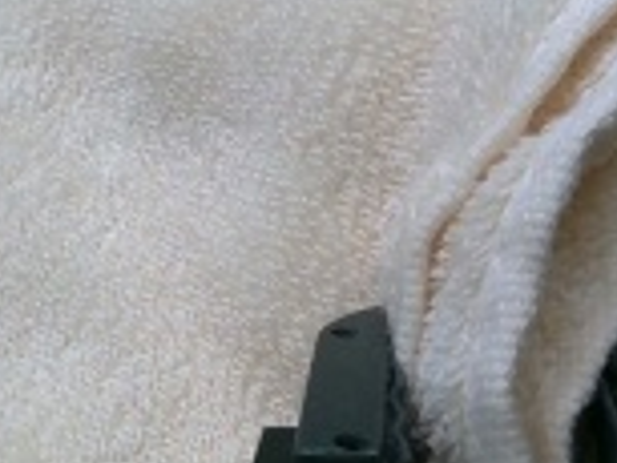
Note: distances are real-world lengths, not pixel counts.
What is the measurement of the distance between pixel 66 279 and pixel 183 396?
1.15 inches

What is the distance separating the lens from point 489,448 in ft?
0.232

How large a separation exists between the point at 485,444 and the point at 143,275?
70 millimetres

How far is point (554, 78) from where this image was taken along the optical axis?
0.258ft

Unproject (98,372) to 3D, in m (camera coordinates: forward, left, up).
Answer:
(0.122, 0.028, -0.019)

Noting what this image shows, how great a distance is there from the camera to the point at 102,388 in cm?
12.0

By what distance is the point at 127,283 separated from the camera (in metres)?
0.129

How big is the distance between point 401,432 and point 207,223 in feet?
0.178

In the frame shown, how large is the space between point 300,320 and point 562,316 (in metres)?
0.038

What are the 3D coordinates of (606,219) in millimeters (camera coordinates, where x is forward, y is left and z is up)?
(79, -27, 1)

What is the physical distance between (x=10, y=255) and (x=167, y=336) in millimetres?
32

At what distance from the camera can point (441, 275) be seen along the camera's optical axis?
0.081m

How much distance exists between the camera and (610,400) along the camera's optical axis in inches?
2.99

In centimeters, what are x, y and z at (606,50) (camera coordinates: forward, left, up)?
(7.8, -2.7, 1.6)

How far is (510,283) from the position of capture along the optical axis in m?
0.073

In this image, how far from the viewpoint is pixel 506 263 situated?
0.074 metres

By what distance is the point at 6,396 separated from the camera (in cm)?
12.2

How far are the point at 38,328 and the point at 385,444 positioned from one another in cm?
7.2
